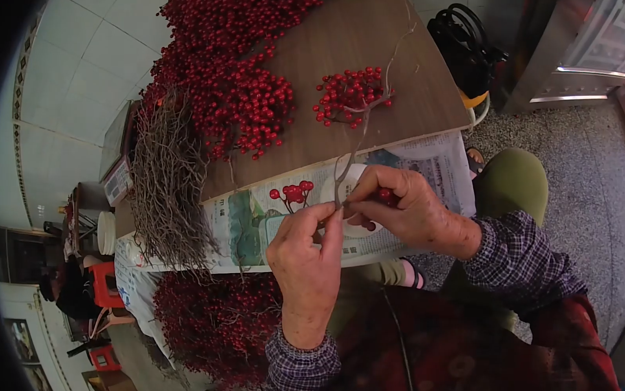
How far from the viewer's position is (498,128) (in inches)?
26.80

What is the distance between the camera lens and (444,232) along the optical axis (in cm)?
21.6

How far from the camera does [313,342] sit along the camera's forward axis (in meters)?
0.231

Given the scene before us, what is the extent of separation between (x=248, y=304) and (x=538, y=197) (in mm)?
689

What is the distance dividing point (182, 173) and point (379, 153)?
42.6cm

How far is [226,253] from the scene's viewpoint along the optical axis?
0.476 m

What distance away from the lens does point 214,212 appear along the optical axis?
503 mm

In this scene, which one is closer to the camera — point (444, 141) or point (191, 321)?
point (444, 141)

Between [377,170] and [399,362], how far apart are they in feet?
0.796

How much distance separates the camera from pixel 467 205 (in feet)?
0.986

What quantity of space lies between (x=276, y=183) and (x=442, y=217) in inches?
11.94

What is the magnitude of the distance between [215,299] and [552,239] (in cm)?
125.1

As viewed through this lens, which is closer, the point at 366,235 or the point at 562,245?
the point at 366,235

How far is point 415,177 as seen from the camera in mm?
218

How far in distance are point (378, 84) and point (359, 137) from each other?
97 millimetres

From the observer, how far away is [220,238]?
0.488 metres

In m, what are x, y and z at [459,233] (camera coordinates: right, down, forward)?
(0.154, 0.040, 0.220)

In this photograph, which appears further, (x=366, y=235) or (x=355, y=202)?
(x=366, y=235)

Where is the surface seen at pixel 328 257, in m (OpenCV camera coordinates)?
(0.015, 0.060, 0.228)

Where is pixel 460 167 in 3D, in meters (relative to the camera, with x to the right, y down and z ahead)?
(0.219, -0.044, 0.310)

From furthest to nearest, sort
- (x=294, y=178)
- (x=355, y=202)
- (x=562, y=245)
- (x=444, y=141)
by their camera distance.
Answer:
1. (x=562, y=245)
2. (x=294, y=178)
3. (x=444, y=141)
4. (x=355, y=202)

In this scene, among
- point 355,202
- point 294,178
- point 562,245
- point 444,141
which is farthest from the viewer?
point 562,245

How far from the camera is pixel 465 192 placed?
304 mm
